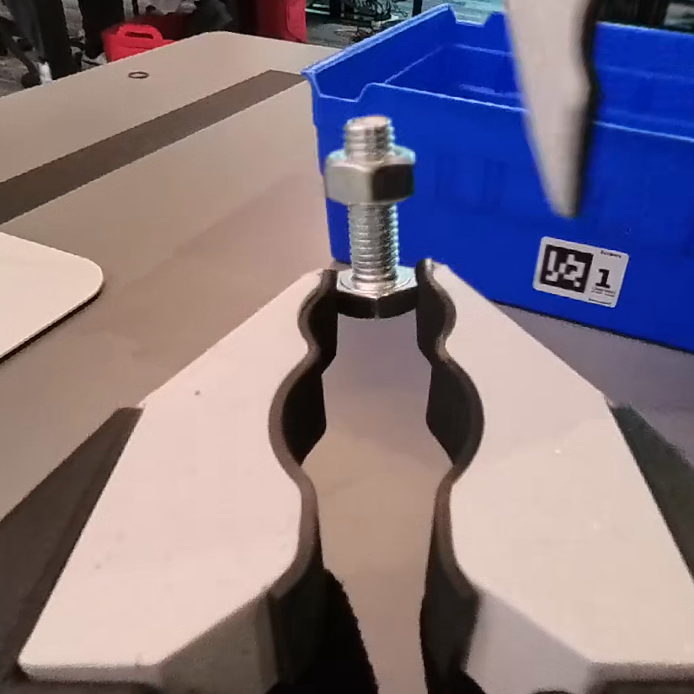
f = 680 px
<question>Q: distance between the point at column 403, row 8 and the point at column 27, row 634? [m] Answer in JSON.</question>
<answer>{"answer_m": 4.945}</answer>
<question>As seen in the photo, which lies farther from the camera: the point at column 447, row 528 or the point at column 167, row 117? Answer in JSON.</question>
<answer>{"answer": "point at column 167, row 117"}</answer>
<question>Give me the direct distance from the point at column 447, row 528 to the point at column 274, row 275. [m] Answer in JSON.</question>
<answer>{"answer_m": 0.302}</answer>
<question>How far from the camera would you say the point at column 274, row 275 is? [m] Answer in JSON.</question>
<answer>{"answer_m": 0.369}</answer>
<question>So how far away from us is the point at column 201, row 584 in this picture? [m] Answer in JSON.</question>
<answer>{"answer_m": 0.071}</answer>
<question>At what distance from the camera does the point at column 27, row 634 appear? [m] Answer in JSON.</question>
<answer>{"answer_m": 0.067}</answer>
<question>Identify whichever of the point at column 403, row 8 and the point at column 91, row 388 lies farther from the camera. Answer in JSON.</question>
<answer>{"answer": "point at column 403, row 8"}</answer>
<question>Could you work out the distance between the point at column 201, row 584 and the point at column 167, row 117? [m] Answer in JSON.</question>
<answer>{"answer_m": 0.557}</answer>
